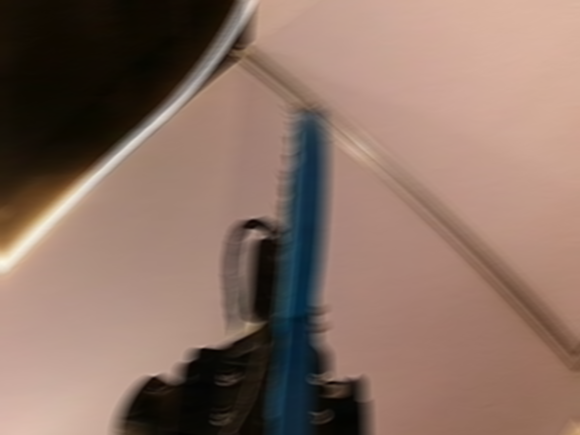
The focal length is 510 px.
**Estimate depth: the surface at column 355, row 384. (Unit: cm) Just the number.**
27.0

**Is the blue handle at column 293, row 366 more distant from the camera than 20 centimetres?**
No

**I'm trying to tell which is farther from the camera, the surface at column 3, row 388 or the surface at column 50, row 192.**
surface at column 50, row 192

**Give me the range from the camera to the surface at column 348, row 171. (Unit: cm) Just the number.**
91.6

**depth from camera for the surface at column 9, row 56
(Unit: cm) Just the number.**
220.4

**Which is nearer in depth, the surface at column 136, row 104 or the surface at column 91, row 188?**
surface at column 91, row 188

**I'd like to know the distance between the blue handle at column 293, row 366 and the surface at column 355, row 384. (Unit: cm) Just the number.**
15.8

